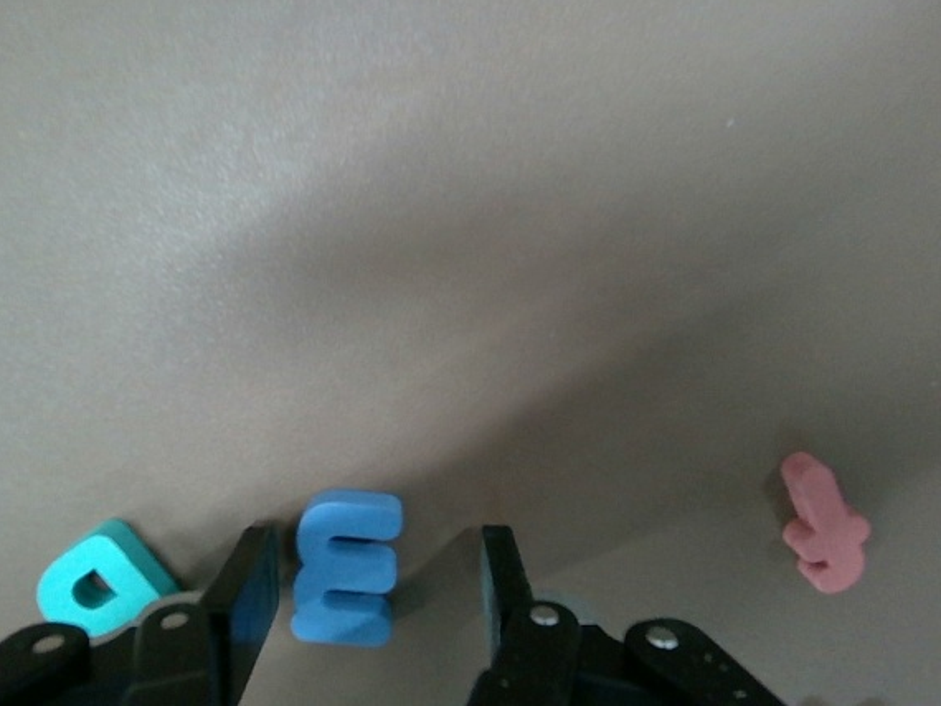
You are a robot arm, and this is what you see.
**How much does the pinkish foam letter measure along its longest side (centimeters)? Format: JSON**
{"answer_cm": 3.1}

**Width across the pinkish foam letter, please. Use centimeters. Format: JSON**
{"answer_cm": 1.7}

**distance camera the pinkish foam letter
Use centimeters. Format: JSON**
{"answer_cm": 15.1}

